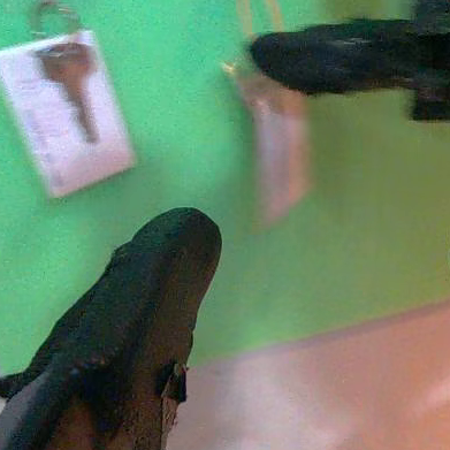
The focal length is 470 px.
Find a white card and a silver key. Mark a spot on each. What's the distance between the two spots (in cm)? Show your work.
White card: pixel (70, 162), depth ≈ 22.3 cm
Silver key: pixel (67, 65), depth ≈ 20.5 cm
Gap in the image plane ≈ 4.2 cm
Depth gap = 22.3 - 20.5 = 1.8 cm
Straight-line distance = √(gap in the image plane² + depth gap²) = √(4.2² + 1.8²) = 4.6 cm
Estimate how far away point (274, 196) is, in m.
0.279
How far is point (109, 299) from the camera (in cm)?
6.8
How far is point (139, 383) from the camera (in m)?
0.064
